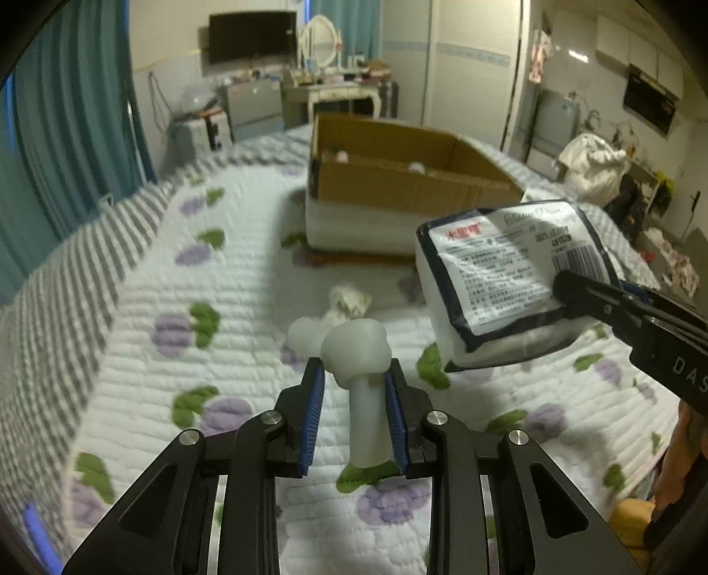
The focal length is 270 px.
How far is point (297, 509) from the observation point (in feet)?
0.448

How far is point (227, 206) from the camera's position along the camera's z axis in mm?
315

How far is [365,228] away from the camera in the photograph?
236 mm

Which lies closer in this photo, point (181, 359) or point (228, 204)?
point (181, 359)

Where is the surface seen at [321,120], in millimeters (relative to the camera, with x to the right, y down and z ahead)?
(-40, -234, 304)

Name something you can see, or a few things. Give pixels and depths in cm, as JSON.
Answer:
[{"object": "quilt", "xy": [133, 310], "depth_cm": 21.1}, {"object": "white bone-shaped soft toy", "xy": [354, 353], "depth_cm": 10.8}]

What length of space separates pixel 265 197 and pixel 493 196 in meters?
0.274

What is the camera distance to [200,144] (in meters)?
1.242

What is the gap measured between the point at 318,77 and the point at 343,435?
2.312 metres

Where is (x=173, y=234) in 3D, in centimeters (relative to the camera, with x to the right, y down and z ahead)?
(-22.4, -8.0, 28.6)

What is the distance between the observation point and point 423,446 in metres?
0.068

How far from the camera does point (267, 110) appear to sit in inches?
57.10

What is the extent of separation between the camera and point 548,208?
128mm

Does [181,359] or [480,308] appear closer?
[480,308]

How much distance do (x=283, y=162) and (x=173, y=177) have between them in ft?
0.699

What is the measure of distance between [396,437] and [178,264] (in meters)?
0.281

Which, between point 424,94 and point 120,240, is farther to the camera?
point 424,94

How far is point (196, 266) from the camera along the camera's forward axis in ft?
0.833
